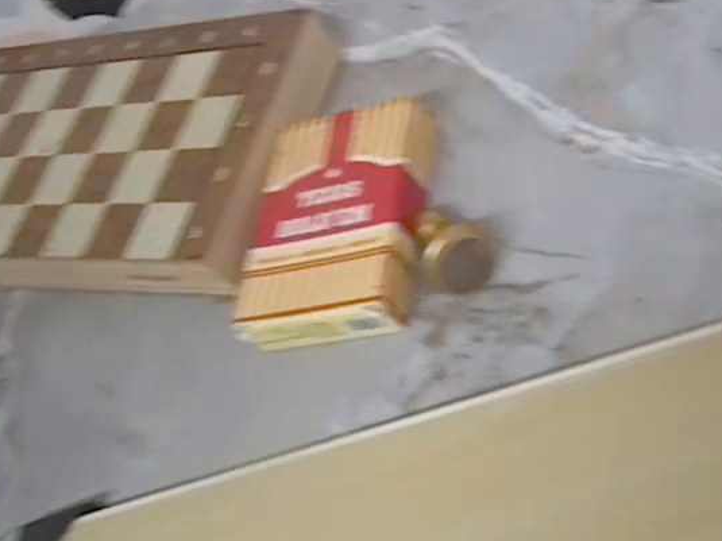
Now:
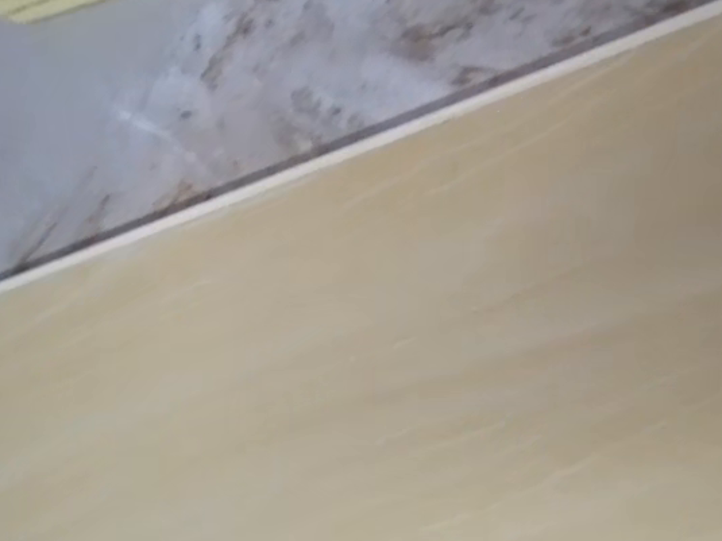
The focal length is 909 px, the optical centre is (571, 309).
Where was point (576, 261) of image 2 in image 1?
out of view
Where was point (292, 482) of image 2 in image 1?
out of view
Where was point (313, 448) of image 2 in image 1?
out of view
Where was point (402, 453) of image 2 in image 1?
out of view
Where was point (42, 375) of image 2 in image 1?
out of view
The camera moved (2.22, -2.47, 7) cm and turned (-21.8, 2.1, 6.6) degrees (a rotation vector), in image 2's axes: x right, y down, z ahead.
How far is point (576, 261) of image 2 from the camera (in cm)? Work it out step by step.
Match in image 1: out of view, so can't triangulate
Depth ≈ 19.4 cm
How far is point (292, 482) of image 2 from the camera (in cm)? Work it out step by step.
Match in image 1: out of view, so can't triangulate
Depth ≈ 21.3 cm
